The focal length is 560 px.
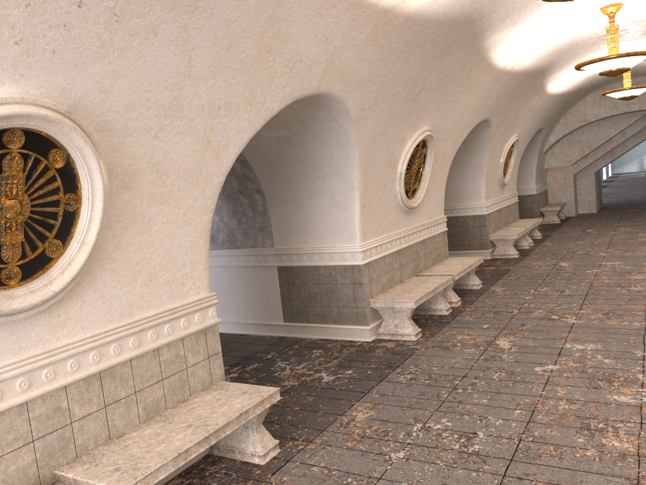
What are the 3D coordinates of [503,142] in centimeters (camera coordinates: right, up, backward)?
(401, 222, -1241)

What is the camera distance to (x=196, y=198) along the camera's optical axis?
4.30 metres

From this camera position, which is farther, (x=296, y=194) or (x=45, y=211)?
(x=296, y=194)

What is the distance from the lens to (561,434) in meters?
4.13

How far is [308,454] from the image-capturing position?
425cm

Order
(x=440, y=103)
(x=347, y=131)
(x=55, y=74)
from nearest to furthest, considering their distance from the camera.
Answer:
(x=55, y=74)
(x=347, y=131)
(x=440, y=103)

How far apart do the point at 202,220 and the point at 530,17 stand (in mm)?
5368

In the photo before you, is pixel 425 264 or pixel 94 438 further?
pixel 425 264

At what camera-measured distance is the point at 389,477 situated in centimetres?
380

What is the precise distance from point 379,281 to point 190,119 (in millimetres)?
4001

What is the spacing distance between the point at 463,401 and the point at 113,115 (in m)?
3.64

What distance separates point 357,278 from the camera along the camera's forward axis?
6973mm

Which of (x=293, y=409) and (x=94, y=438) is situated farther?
(x=293, y=409)

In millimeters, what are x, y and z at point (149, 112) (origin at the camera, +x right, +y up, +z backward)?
(-1118, 837, -3610)

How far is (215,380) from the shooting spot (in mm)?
4571

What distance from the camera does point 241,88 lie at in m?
4.24

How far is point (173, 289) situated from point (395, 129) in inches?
155

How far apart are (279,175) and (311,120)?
118 centimetres

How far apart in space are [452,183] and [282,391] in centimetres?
790

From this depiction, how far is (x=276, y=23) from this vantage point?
4066mm

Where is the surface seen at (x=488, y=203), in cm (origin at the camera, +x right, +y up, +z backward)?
(361, 84, -1218)

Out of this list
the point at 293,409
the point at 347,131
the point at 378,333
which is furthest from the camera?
the point at 378,333

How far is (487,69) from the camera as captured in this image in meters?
8.33
